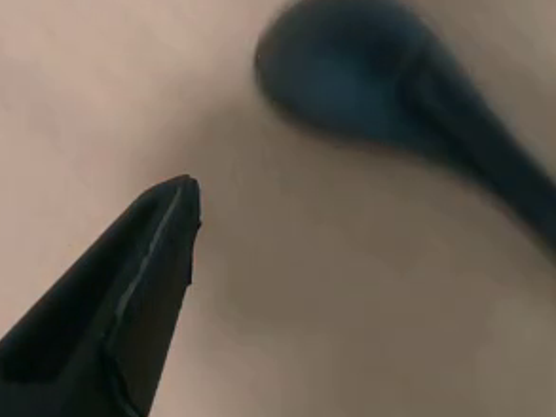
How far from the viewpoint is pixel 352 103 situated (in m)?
0.171

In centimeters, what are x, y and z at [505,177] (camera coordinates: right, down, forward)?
(6.5, -0.9, 16.9)

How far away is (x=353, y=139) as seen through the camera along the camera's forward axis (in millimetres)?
179

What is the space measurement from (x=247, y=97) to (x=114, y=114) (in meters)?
0.037

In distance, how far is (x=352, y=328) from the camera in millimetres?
166

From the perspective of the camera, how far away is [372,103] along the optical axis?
171 millimetres

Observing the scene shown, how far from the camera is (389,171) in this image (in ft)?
0.580

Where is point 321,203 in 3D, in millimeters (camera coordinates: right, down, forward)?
(13, -1, 175)

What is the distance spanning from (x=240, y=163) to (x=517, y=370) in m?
0.097

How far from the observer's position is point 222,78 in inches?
7.29

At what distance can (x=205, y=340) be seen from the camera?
16.5 cm

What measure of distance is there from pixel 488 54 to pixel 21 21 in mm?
138

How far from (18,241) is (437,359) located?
0.373 feet

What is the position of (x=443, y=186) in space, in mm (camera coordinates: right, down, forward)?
(48, -6, 176)

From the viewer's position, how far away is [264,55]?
18.1 cm

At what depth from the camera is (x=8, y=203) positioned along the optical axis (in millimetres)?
175

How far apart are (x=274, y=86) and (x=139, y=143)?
4.0 cm
